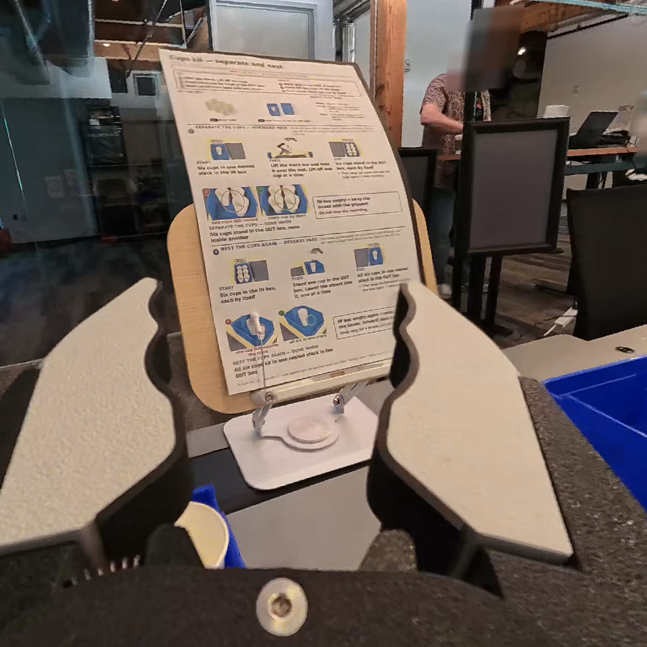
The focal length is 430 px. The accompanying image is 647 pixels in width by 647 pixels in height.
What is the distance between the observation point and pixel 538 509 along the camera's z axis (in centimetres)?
6.9

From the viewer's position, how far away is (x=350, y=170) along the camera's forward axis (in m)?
0.544

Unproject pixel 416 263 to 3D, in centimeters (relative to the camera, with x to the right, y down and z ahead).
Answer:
(11.8, -8.1, 57.5)

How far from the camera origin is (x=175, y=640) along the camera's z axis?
0.152ft

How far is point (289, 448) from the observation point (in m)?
0.596

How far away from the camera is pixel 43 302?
11.806 feet

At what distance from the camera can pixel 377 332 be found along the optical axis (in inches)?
21.28

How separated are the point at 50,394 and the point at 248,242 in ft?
1.344

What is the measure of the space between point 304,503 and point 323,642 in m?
0.494

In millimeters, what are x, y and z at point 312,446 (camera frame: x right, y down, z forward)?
(-19, 167, 594)

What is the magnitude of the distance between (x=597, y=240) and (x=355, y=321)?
110.1 cm

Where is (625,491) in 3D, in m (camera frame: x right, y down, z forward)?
(0.047, 0.026, 0.074)

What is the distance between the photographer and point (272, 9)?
364.4 centimetres

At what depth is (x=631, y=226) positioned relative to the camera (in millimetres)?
1364

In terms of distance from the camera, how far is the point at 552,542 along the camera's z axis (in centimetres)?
6.5
